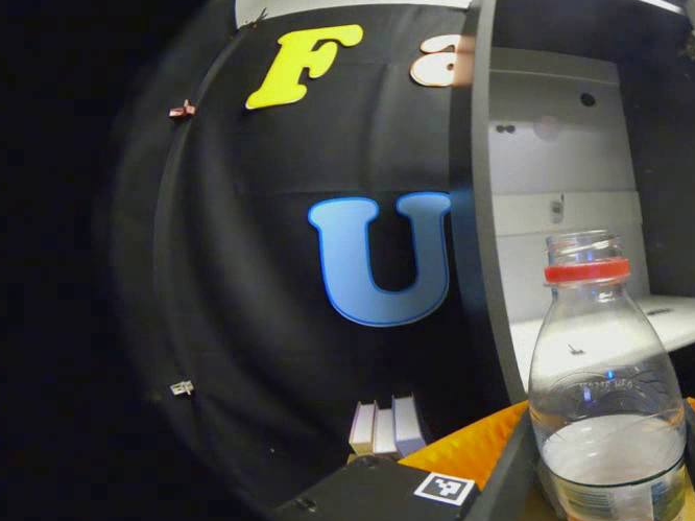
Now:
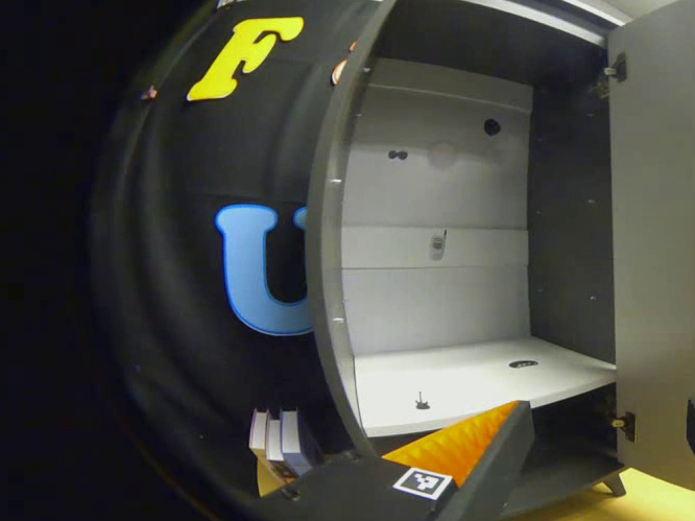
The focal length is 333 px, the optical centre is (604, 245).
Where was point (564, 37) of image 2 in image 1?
[647, 7]
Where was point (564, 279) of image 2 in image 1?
[686, 228]
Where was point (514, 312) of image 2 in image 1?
[635, 269]
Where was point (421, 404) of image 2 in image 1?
[575, 352]
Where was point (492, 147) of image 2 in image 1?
[591, 117]
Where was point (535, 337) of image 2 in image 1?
[655, 294]
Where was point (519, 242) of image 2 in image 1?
[631, 203]
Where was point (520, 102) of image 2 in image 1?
[607, 77]
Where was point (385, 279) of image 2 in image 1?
[506, 245]
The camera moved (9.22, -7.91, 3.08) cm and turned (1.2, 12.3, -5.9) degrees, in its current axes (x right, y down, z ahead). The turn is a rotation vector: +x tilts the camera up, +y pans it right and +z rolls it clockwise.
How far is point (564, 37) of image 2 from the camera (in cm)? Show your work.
Same point in image 1: (647, 7)
Lens distortion: too large to triangulate
Depth by eye: about 43.8 cm
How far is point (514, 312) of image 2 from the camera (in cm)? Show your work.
Same point in image 1: (635, 269)
Lens distortion: too large to triangulate
Depth by eye: about 65.7 cm
